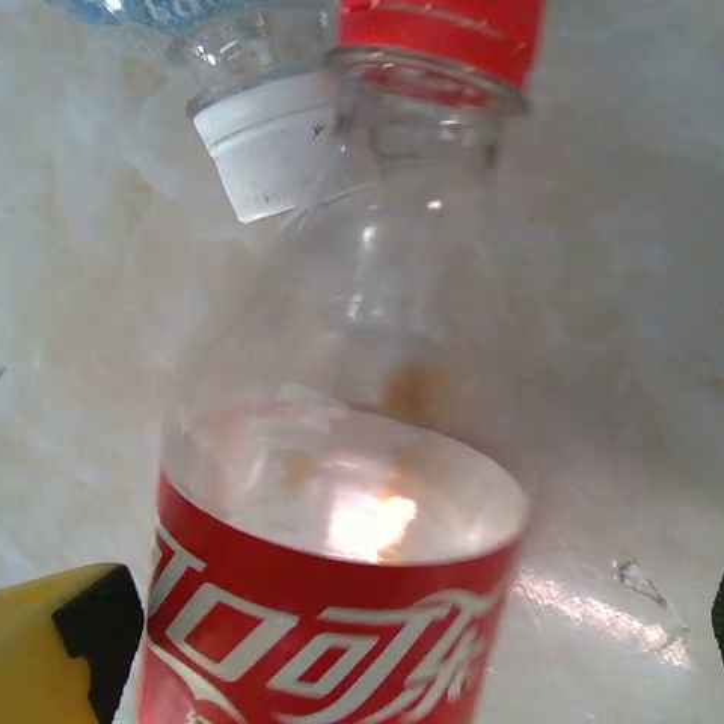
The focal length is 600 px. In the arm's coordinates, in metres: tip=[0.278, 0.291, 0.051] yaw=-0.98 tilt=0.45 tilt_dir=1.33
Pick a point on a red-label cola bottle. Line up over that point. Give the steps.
Red-label cola bottle: at (350, 513)
Going straight down, the gripper lands at: (429, 592)
Gap right in the picture ≈ -0.008 m
Gap up in the picture ≈ 0.016 m
Picture right, in the arm's axes = (cos(yaw), sin(yaw)) = (cos(-0.98), sin(-0.98)) = (0.557, -0.830)
Picture up, in the arm's axes = (-sin(yaw), cos(yaw)) = (0.830, 0.557)
Move = gap right · picture right + gap up · picture up = -0.008 · (0.557, -0.830) + 0.016 · (0.830, 0.557) = (0.009, 0.016) m
Goal = tip + move = (0.278, 0.291) + (0.009, 0.016) = (0.287, 0.307) m
Length of the move = √(0.009² + 0.016²) = 0.018 m
Lined up before the move (within 0.02 m)? 0.018 < 0.02, so yes
